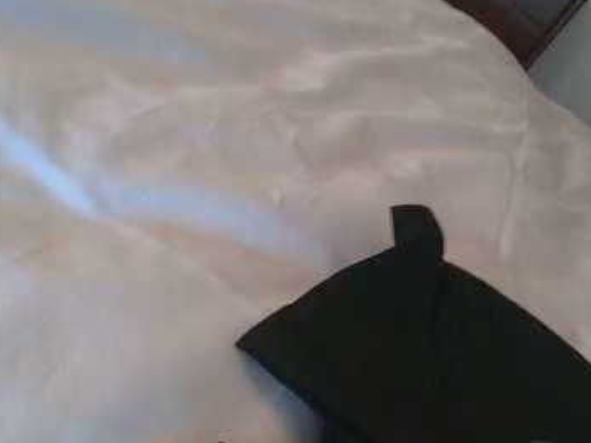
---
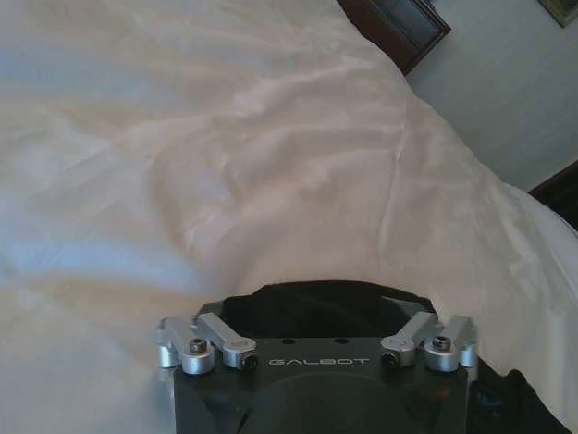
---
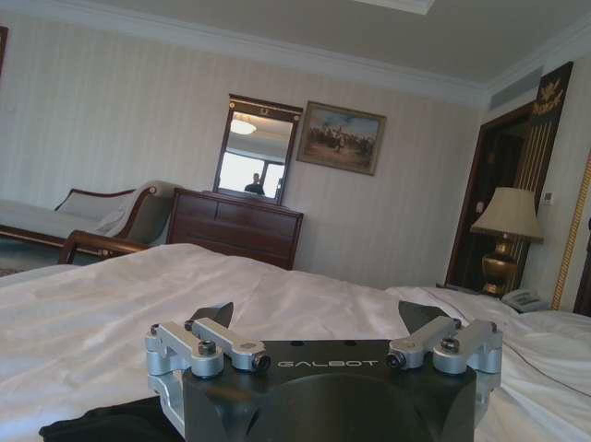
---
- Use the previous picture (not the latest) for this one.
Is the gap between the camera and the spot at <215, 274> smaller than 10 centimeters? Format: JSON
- {"value": false}
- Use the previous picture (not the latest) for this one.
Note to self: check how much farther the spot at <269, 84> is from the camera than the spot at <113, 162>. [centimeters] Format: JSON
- {"value_cm": 22.9}
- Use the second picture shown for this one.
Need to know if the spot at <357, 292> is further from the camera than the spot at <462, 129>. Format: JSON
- {"value": false}
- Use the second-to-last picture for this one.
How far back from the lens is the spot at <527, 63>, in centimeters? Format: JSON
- {"value_cm": 278.6}
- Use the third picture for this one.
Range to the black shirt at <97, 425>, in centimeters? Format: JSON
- {"value_cm": 32.3}
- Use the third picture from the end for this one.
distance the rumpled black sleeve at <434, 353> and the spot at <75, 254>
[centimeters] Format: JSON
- {"value_cm": 15.1}
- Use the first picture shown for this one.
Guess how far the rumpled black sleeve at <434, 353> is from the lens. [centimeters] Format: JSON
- {"value_cm": 28.4}
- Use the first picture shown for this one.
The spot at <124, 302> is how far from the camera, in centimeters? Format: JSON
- {"value_cm": 22.5}
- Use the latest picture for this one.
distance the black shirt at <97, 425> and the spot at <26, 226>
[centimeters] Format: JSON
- {"value_cm": 317.6}
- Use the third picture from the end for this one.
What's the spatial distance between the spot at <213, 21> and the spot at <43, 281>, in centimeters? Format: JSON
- {"value_cm": 31.0}
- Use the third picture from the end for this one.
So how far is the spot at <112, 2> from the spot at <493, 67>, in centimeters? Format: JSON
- {"value_cm": 81.2}
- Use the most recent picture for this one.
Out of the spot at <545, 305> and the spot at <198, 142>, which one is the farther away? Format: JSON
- {"value": "spot at <198, 142>"}
